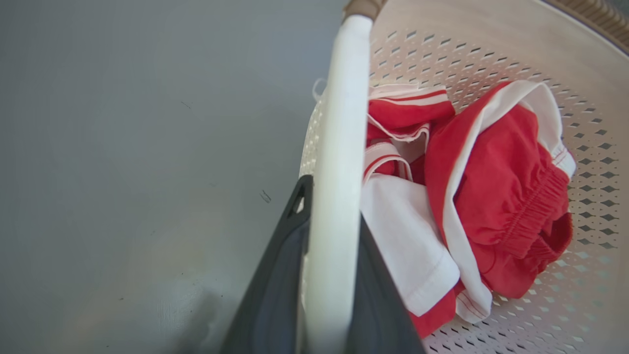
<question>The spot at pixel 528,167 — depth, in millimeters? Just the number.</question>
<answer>143</answer>
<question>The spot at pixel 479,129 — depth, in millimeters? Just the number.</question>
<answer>149</answer>
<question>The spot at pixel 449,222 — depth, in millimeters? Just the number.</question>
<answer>140</answer>
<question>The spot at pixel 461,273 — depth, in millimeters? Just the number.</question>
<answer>153</answer>
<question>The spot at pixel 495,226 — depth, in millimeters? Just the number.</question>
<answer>149</answer>
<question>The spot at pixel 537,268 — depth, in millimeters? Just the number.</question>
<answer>206</answer>
